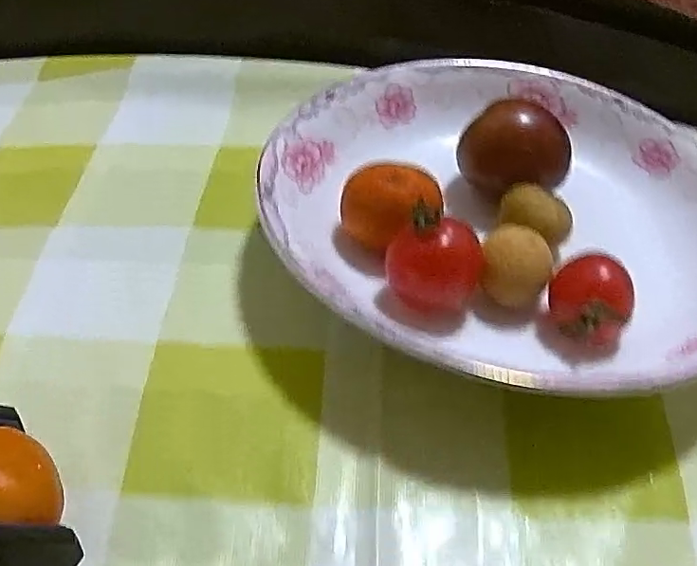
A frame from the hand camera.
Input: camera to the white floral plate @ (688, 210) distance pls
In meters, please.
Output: 0.257 m.
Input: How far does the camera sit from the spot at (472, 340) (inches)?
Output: 8.5 in.
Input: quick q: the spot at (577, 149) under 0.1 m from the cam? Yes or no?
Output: No.
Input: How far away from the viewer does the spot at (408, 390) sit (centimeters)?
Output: 21.1 cm.
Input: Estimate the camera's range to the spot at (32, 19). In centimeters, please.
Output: 34.7 cm.
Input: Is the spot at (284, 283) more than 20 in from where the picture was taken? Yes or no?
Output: No.
